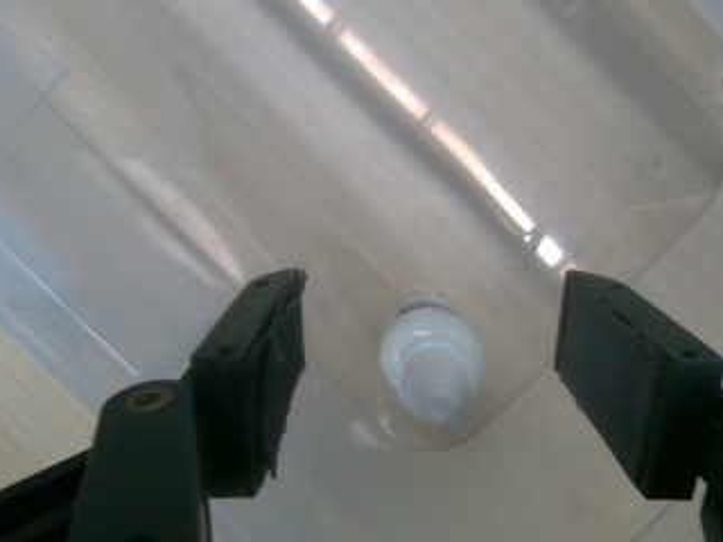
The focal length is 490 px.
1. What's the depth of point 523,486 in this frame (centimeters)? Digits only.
20
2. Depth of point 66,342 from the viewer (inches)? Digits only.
8
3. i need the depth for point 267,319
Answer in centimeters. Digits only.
8
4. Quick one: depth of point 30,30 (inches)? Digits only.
8
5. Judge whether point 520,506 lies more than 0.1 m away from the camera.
Yes
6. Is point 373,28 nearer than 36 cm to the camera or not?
Yes
